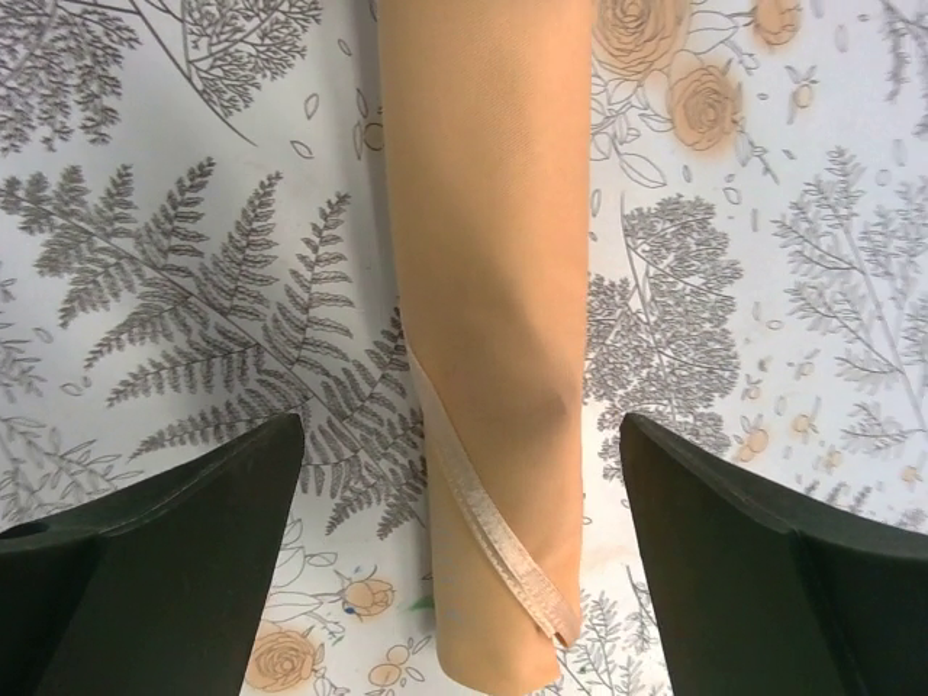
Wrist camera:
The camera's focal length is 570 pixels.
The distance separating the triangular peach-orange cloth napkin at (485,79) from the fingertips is 3 inches.
